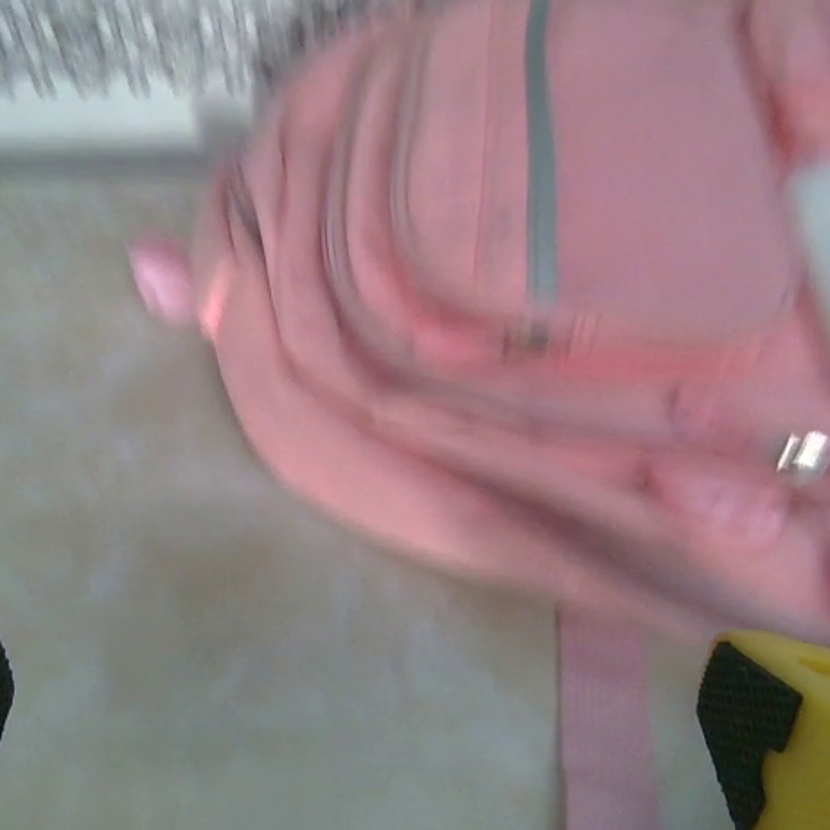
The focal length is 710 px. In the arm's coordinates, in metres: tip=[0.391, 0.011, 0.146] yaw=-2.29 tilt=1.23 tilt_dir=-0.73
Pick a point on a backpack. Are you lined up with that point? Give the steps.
Backpack: pixel (498, 286)
Spot straight below the gripper: below the image
Offset right in the image ~ 0.052 m
Offset up in the image ~ 0.158 m
Image right, in the arm's axes = (cos(yaw), sin(yaw)) = (cos(-2.29), sin(-2.29)) = (-0.659, -0.752)
Image up, in the arm's axes = (-sin(yaw), cos(yaw)) = (0.752, -0.659)
Move = offset right * image right + offset up * image up = 0.052 * (-0.659, -0.752) + 0.158 * (0.752, -0.659) = (0.085, -0.143) m
Target = tip + move = (0.391, 0.011) + (0.085, -0.143) = (0.476, -0.132) m
Distance to move = sqrt(0.085**2 + (-0.143)**2) = 0.166 m
Lined up (within 0.02 m)? 0.166 >= 0.02, so no
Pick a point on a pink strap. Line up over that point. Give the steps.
Pink strap: pixel (602, 660)
Spot straight below the gripper: below the image
Offset right in the image ~ 0.083 m
Offset up in the image ~ 0.060 m
Image right, in the arm's axes = (cos(yaw), sin(yaw)) = (cos(-2.29), sin(-2.29)) = (-0.659, -0.752)
Image up, in the arm's axes = (-sin(yaw), cos(yaw)) = (0.752, -0.659)
Move = offset right * image right + offset up * image up = 0.083 * (-0.659, -0.752) + 0.060 * (0.752, -0.659) = (-0.010, -0.102) m
Target = tip + move = (0.391, 0.011) + (-0.010, -0.102) = (0.381, -0.091) m
Distance to move = sqrt((-0.010)**2 + (-0.102)**2) = 0.102 m
Lined up before the move (within 0.02 m)? 0.102 >= 0.02, so no
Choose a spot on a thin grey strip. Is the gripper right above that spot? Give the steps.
Thin grey strip: pixel (543, 155)
Spot straight below the gripper: below the image
Offset right in the image ~ 0.077 m
Offset up in the image ~ 0.225 m
Image right, in the arm's axes = (cos(yaw), sin(yaw)) = (cos(-2.29), sin(-2.29)) = (-0.659, -0.752)
Image up, in the arm's axes = (-sin(yaw), cos(yaw)) = (0.752, -0.659)
Move = offset right * image right + offset up * image up = 0.077 * (-0.659, -0.752) + 0.225 * (0.752, -0.659) = (0.118, -0.206) m
Target = tip + move = (0.391, 0.011) + (0.118, -0.206) = (0.509, -0.195) m
Distance to move = sqrt(0.118**2 + (-0.206)**2) = 0.237 m
Lined up (within 0.02 m)? 0.237 >= 0.02, so no
